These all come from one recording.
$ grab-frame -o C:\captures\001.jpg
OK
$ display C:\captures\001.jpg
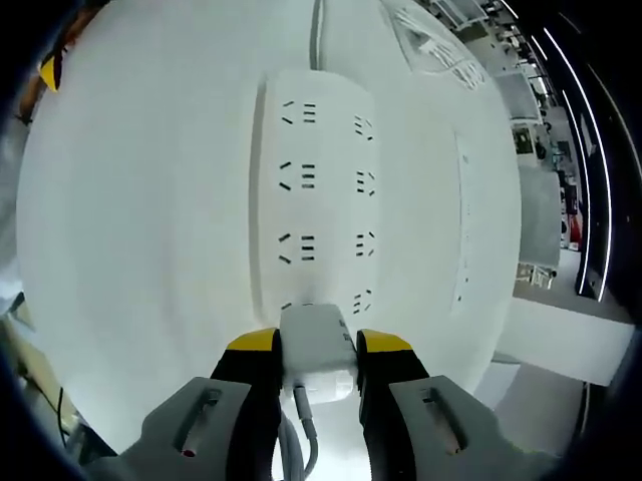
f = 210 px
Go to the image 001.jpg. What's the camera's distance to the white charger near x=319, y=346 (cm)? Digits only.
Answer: 9.1
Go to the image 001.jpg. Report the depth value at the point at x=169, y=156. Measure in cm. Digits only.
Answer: 11.6
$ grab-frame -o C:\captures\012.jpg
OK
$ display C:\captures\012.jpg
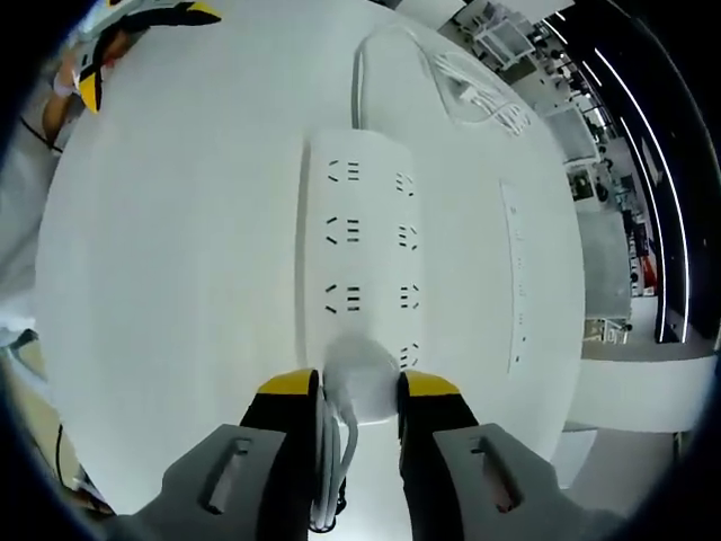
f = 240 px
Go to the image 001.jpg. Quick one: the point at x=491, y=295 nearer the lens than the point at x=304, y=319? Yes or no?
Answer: no
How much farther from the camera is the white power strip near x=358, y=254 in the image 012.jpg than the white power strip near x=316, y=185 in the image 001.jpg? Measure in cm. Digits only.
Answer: 2.6
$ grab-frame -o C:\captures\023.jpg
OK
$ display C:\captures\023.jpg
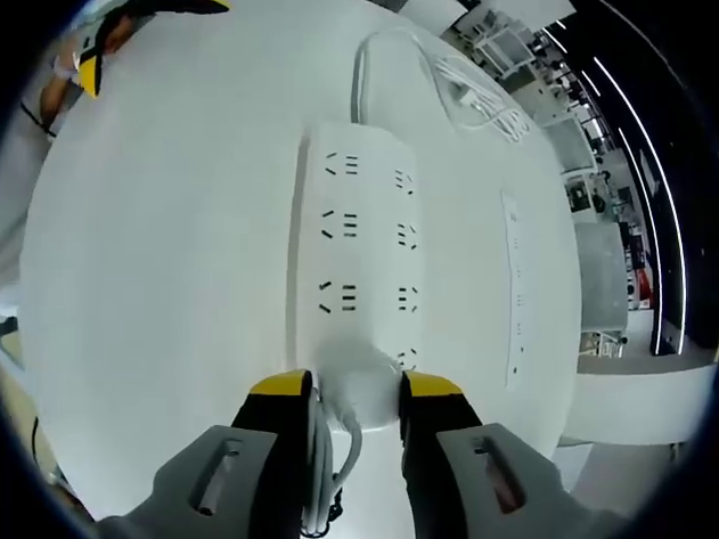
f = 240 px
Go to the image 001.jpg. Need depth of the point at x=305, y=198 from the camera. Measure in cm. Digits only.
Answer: 13.2
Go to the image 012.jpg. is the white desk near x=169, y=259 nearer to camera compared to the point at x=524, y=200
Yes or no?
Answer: yes
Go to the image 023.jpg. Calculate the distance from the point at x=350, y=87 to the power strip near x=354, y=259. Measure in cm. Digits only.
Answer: 20.0
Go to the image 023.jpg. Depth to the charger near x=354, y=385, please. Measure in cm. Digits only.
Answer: 9.8
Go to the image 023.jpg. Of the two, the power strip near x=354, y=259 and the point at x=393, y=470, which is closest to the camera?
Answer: power strip near x=354, y=259
